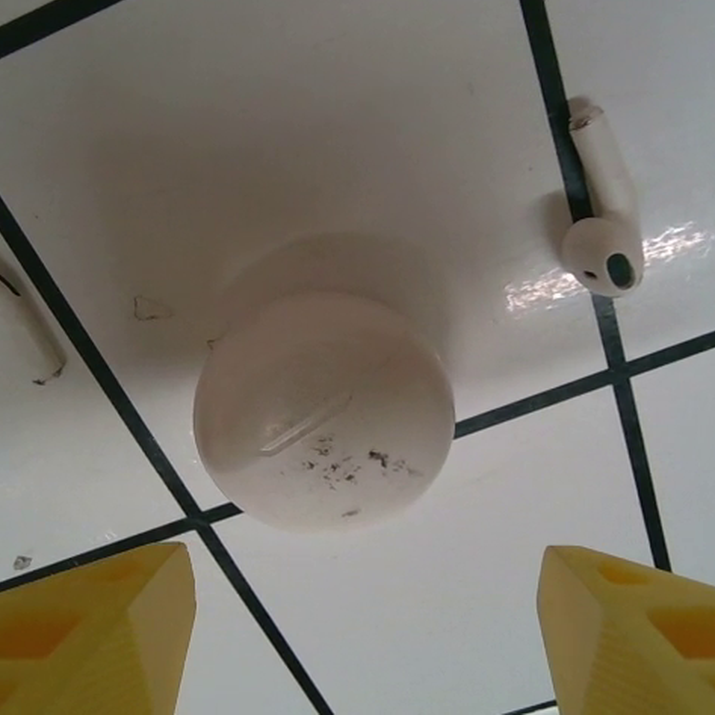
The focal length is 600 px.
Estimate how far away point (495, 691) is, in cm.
17.0
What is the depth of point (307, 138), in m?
0.105
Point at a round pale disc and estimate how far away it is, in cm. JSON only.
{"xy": [324, 410], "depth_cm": 10.6}
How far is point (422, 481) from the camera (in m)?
0.113
